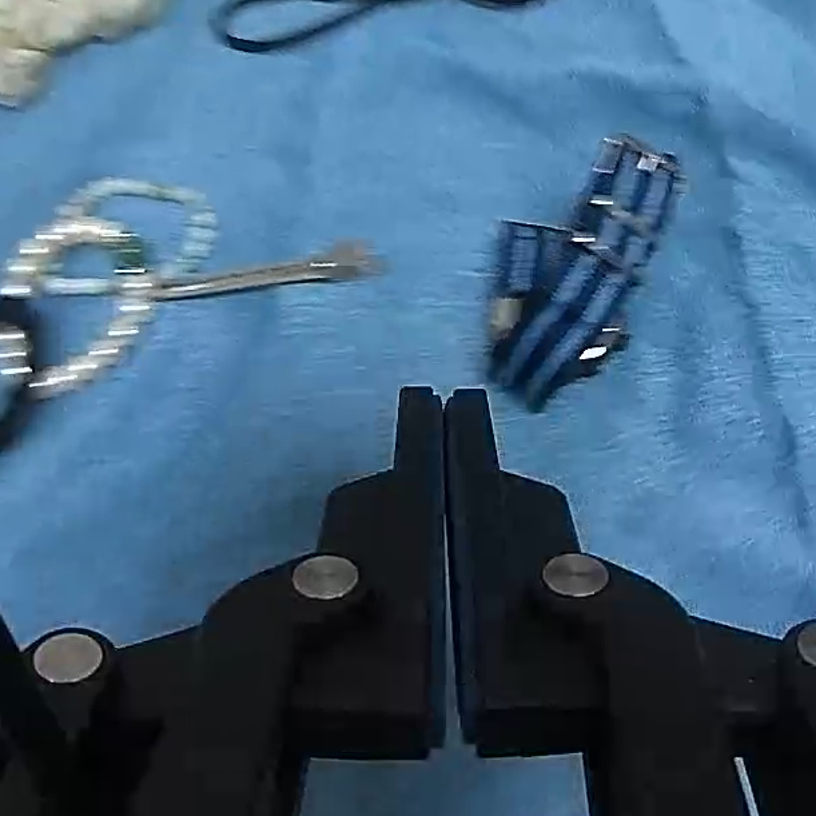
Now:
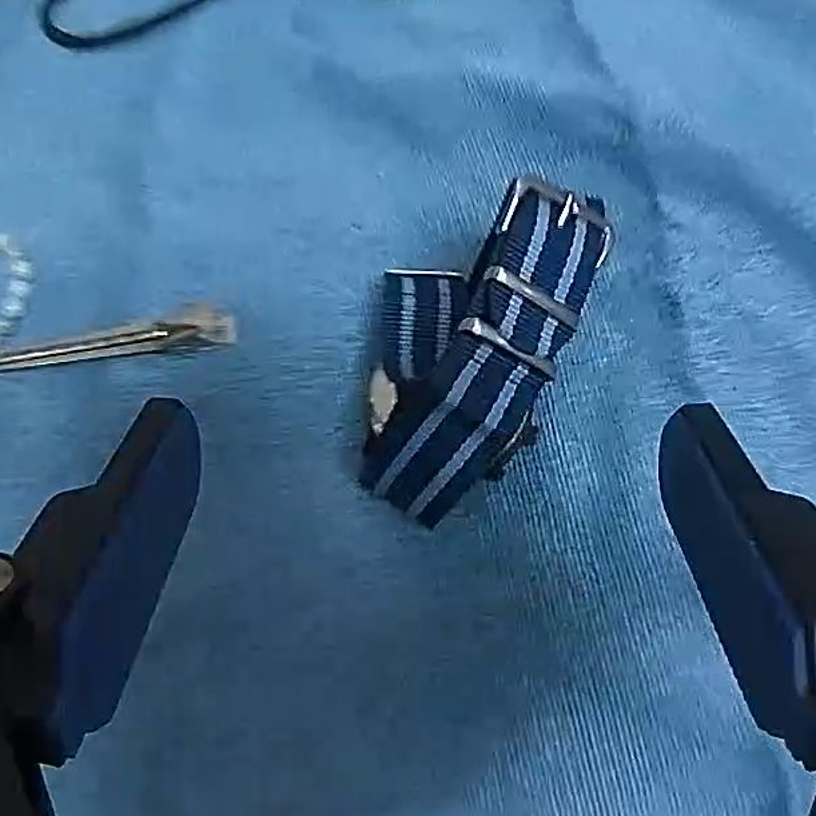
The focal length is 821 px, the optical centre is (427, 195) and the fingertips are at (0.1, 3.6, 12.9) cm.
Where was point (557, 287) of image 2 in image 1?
[640, 215]
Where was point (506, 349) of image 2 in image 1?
[601, 256]
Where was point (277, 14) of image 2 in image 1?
[415, 25]
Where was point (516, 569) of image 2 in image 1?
[606, 447]
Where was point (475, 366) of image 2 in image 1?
[575, 273]
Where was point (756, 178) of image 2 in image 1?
[807, 142]
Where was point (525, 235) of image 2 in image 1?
[613, 174]
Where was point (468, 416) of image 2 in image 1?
[569, 313]
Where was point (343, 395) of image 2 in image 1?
[472, 315]
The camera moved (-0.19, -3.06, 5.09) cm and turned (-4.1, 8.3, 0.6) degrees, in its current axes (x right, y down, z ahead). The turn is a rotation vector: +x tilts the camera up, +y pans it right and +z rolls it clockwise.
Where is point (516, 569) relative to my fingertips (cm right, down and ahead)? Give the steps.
In image 1: (606, 447)
Lens distortion: too large to triangulate
Depth by eye ~ 16.6 cm
Right of the camera ~ 1.9 cm
Down from the camera ~ 8.2 cm
From the fingertips = (right, down, depth) - fingertips = (1.9, 8.2, 16.6) - (0.1, 3.6, 12.9) = (1.8, 4.6, 3.7) cm
Would the fingertips close on that exact spot? no
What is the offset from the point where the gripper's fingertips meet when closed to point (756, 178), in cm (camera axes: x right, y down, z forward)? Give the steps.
In image 1: (807, 142)
Lens distortion: significant, but it mostly cancels in the depth
Corrected for the turn = (807, 142) rotated by (4.1, -8.3, -0.6) degrees = (672, 84)
Parallax in y = 84 - 178 = -94 px
Pixels from centre = 84 - 195 = -111 px
Depth = (focal length * move down - pixels from centre * move ahead) / parallax = (821 * (-3.06) - (-111) * 5.09) / (-94) = (-2512.26 - (-564.99)) / (-94) = -1947.27 / (-94) = 20.7 cm
Right of the camera ~ 8.8 cm
Down from the camera ~ -0.5 cm
From the fingertips = (right, down, depth) - fingertips = (8.8, -0.5, 20.7) - (0.1, 3.6, 12.9) = (8.7, -4.1, 7.8) cm
Would the fingertips close on that exact spot? no
